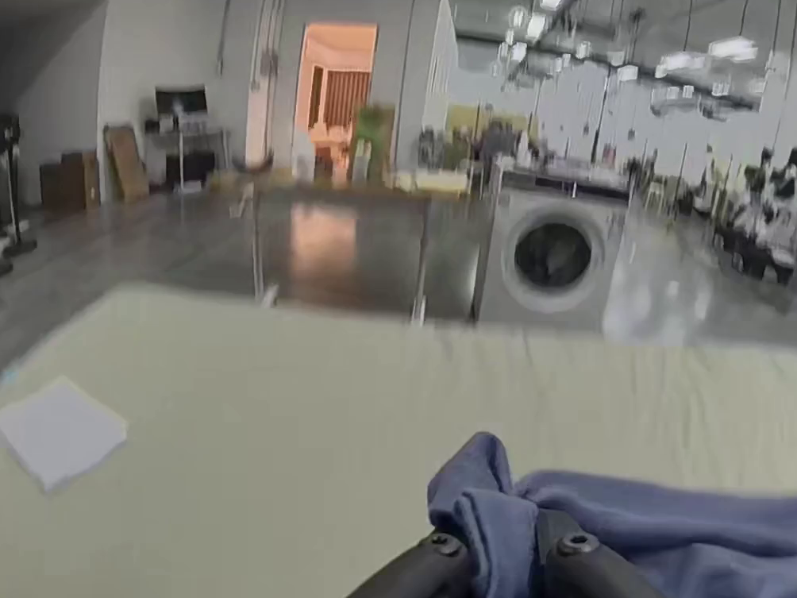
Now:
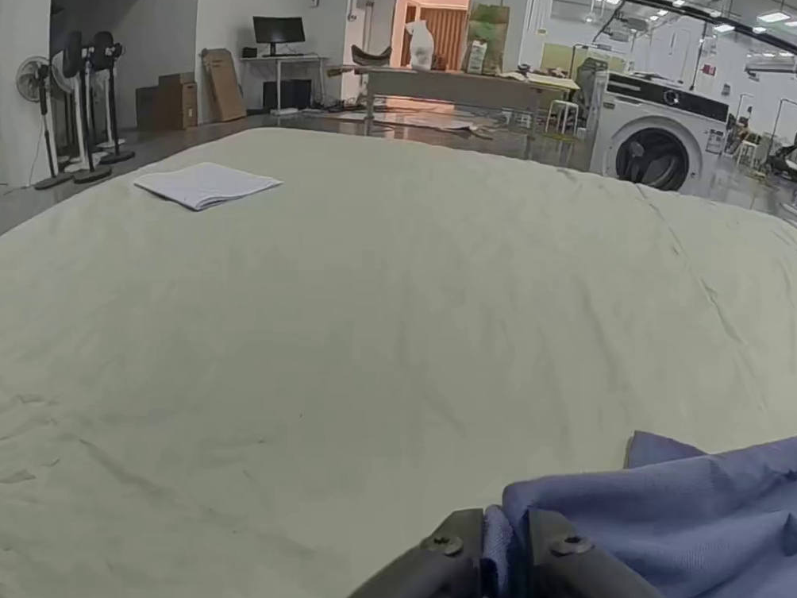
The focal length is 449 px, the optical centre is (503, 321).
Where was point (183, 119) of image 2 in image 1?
[86, 199]
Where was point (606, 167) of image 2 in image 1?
[504, 259]
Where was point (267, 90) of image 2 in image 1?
[170, 164]
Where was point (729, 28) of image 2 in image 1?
[632, 74]
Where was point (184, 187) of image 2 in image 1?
[37, 441]
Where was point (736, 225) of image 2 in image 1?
[630, 392]
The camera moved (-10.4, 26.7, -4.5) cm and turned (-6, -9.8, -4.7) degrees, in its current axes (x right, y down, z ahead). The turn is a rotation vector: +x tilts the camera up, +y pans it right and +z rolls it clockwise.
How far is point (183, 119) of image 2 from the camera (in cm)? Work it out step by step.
Same point in image 1: (86, 199)
Lens distortion: too large to triangulate
Depth ~ 378.4 cm
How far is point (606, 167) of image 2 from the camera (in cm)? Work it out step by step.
Same point in image 1: (504, 259)
Lens distortion: too large to triangulate
Depth ~ 196.2 cm
